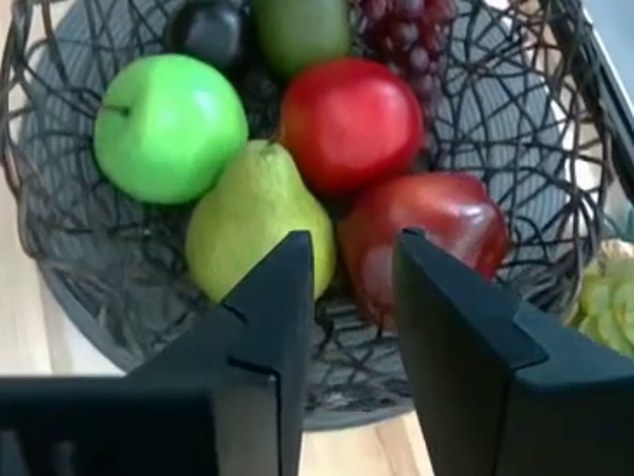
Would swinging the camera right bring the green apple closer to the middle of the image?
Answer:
no
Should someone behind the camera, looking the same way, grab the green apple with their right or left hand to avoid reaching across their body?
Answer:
left
